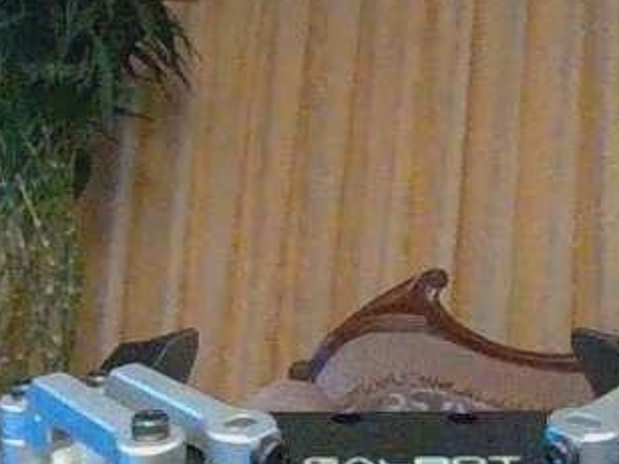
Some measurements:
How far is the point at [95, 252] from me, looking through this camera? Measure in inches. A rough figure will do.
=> Roughly 103 in from the viewpoint.
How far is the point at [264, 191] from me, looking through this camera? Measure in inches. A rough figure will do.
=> Roughly 101 in from the viewpoint.
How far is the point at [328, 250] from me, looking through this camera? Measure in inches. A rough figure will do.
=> Roughly 100 in from the viewpoint.
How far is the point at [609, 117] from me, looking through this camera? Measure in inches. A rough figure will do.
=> Roughly 94 in from the viewpoint.
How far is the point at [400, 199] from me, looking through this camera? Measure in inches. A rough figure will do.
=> Roughly 99 in from the viewpoint.
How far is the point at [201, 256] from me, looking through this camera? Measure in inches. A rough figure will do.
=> Roughly 103 in from the viewpoint.
